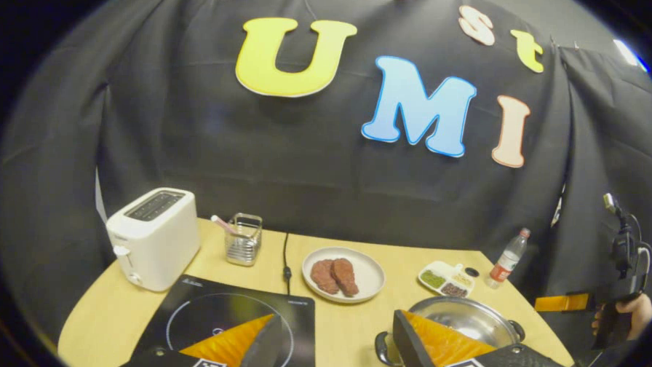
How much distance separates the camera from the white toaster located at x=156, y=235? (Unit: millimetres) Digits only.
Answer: 352
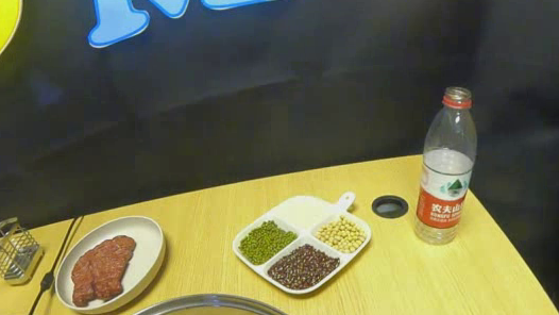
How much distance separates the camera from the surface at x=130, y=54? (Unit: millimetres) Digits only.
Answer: 539
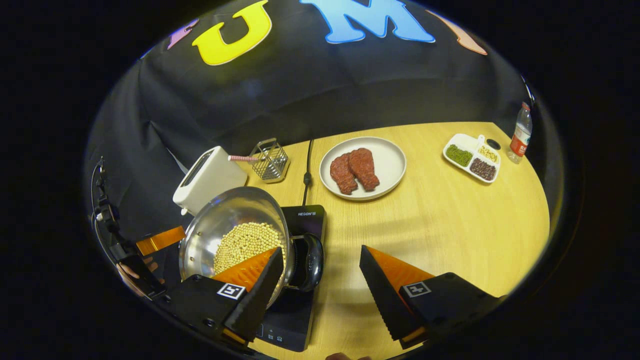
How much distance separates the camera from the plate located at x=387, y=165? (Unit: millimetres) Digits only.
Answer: 366
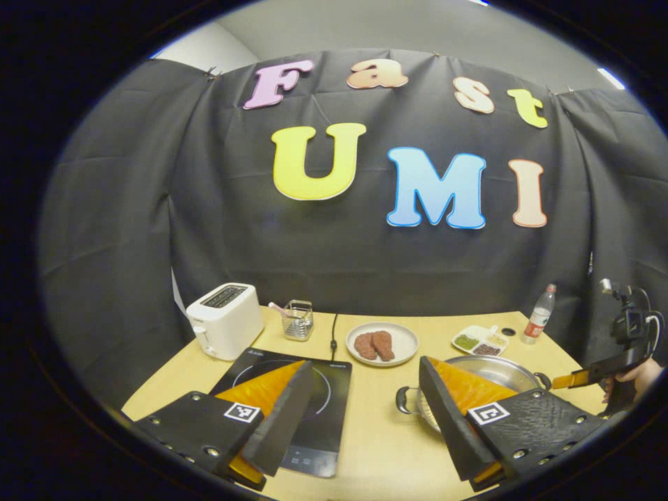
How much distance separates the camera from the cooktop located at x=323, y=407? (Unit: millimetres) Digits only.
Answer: 333
